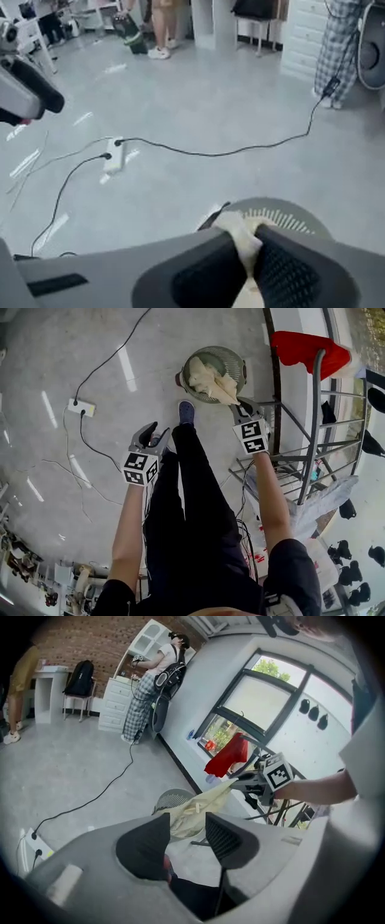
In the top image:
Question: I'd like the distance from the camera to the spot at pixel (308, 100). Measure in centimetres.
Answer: Approximately 115.5 cm.

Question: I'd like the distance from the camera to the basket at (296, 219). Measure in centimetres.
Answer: Approximately 45.3 cm.

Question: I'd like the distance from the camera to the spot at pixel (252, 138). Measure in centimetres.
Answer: Approximately 101.1 cm.

